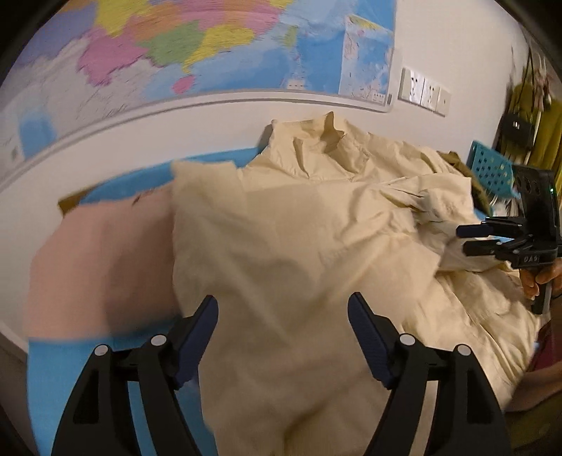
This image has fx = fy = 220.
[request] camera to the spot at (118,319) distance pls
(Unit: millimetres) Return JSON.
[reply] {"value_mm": 143}
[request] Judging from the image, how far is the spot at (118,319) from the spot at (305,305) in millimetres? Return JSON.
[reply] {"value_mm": 166}
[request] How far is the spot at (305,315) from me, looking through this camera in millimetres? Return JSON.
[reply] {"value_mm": 147}
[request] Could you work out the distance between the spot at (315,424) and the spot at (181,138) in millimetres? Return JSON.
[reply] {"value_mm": 388}
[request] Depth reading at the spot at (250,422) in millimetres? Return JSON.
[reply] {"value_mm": 90}
